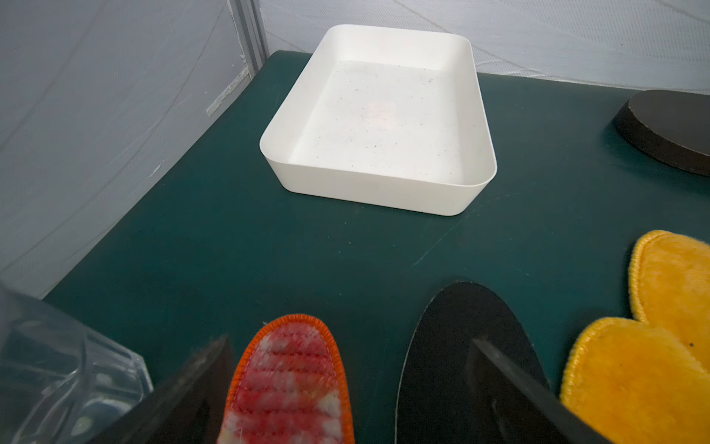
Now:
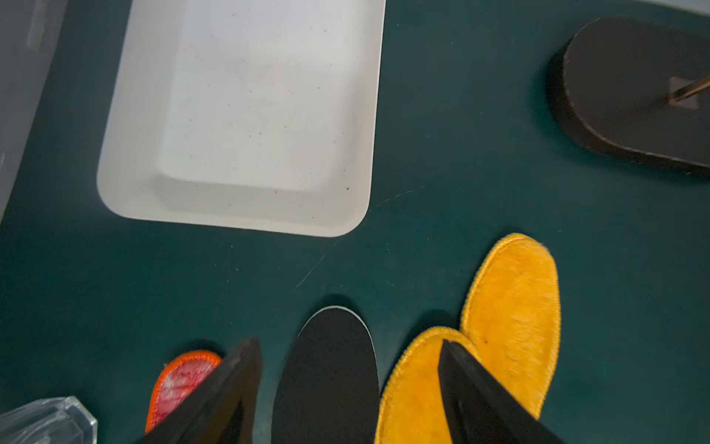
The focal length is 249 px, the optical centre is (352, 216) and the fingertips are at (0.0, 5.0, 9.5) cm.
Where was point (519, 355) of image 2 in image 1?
out of view
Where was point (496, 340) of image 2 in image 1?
[702, 343]
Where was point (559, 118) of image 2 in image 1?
[646, 148]
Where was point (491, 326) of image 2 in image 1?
[684, 326]
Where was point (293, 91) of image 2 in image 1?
[401, 125]
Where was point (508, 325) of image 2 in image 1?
[707, 328]
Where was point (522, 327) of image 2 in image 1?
out of view
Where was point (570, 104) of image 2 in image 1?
[654, 133]
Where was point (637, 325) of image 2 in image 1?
out of view
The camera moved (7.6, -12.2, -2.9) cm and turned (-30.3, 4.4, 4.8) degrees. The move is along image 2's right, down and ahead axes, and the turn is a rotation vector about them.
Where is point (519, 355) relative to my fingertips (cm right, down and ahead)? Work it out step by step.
Same point in image 1: out of view, so can't triangulate
Estimated depth ~ 19.6 cm
Right of the camera ~ 13.2 cm
Down from the camera ~ 10.3 cm
Offset = (right, down, depth) - fingertips = (13.2, 10.3, 19.6) - (0.0, 5.0, 9.5) = (13.2, 5.3, 10.1) cm
Is that point where the fingertips would close? no
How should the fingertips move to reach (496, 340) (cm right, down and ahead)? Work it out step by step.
Same point in image 1: (702, 343)
Lens distortion: small
Corrected for the turn = (702, 343) rotated by (30.3, -4.4, -4.8) degrees = (631, 174)
Parallax in y = 174 - 340 = -166 px
Pixels from centre = 174 - 216 = -42 px
Depth = (focal length * move down - pixels from centre * move ahead) / parallax = (249 * (-12.2) - (-42) * (-2.9)) / (-166) = (-3037.8 - 121.8) / (-166) = -3159.6 / (-166) = 19.0 cm
Right of the camera ~ 11.1 cm
Down from the camera ~ 8.9 cm
Offset = (right, down, depth) - fingertips = (11.1, 8.9, 19.0) - (0.0, 5.0, 9.5) = (11.1, 3.9, 9.5) cm
Is that point where the fingertips would close? no
